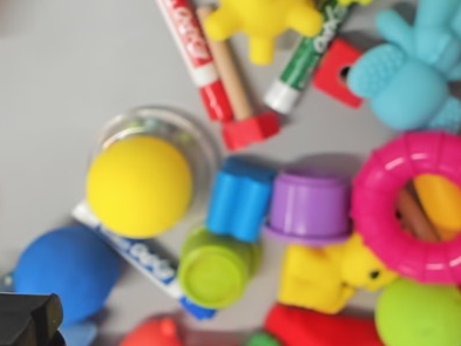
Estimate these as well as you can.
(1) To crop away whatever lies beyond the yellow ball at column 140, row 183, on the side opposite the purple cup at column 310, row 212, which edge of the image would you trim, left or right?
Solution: left
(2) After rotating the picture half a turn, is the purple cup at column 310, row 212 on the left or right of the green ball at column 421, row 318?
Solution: right
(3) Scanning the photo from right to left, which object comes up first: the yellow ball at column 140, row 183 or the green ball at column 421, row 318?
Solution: the green ball
